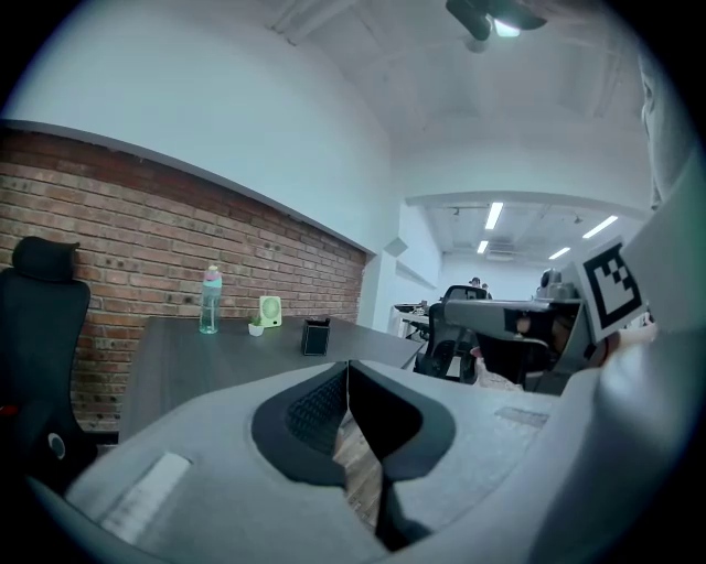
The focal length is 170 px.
What's the 3D distance the pen holder @ (314, 338) to the spot at (212, 218) (cm)? Roughly is fine. Digits only.
77
Which is further into the scene, the spot at (428, 271) or the pen holder @ (314, 338)?
spot at (428, 271)
Between the spot at (267, 183) and the spot at (434, 192), what's the distance (cm)? Roughly is fine. Digits only.
162
What distance is the spot at (493, 256) from the camera at (cm)? Roughly is fine. Digits only.
452
Is the spot at (267, 183) farther from the camera than the spot at (406, 214), or is it the other way around?
spot at (406, 214)
How far back from the lens is the spot at (212, 218) (cm)? Roughly is fine. Digits only.
67
how far away is the spot at (263, 316) from the camera in this shot
Answer in cm. Roughly is fine. Digits only.
79
From where this photo was taken, how far away is the spot at (434, 192) (cm)? Roughly is fine. Digits only.
157
